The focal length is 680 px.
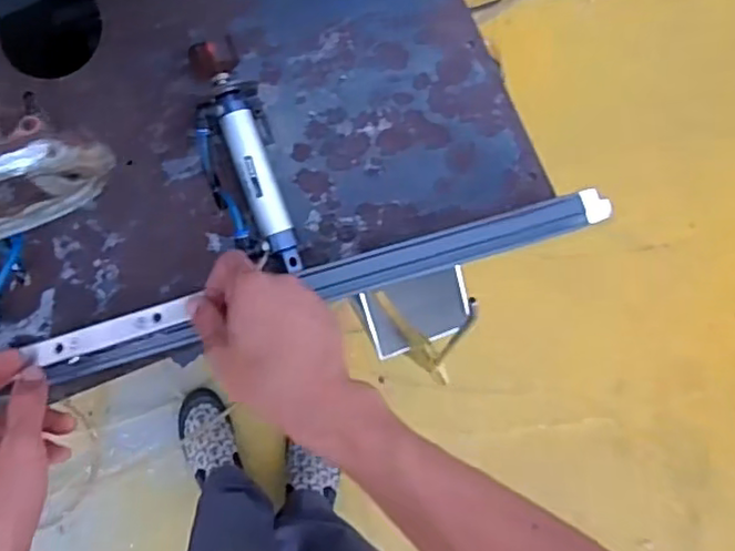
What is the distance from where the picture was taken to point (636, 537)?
1.627 metres

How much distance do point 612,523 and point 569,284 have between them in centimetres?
50.9

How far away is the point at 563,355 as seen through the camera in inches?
62.03

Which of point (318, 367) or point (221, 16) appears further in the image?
point (221, 16)

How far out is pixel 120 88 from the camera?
1.981 feet

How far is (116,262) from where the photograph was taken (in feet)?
1.958

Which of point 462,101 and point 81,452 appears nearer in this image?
point 462,101

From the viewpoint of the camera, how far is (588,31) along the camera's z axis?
5.105 ft

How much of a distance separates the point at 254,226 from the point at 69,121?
0.659 feet

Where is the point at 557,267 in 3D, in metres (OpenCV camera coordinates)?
(0.389, -0.031, 1.538)

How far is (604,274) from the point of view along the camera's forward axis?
156.8cm

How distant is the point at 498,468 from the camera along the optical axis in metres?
1.564

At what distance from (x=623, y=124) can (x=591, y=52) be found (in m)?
0.183

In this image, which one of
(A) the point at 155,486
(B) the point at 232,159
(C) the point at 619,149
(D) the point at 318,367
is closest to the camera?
(D) the point at 318,367

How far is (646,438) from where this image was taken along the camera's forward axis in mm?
1608

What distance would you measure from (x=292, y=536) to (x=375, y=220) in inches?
32.19

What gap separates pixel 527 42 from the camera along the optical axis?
1539mm

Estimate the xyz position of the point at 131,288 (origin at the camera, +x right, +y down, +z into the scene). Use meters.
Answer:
(-0.216, 0.010, 0.600)

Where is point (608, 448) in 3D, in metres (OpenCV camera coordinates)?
(0.493, 0.349, 1.614)

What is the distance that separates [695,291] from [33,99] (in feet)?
4.723

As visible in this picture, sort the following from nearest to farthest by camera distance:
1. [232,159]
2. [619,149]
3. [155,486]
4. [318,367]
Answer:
[318,367], [232,159], [155,486], [619,149]

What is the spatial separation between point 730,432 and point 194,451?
1118mm
